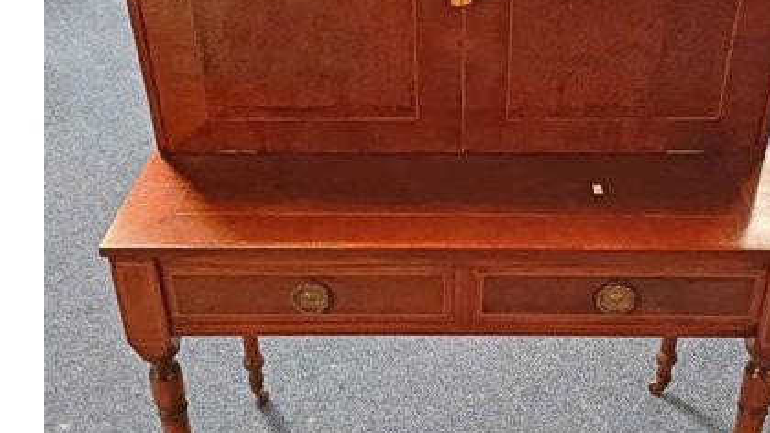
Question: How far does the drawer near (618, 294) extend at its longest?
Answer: Approximately 36 centimetres

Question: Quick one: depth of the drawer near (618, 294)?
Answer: Approximately 182 centimetres

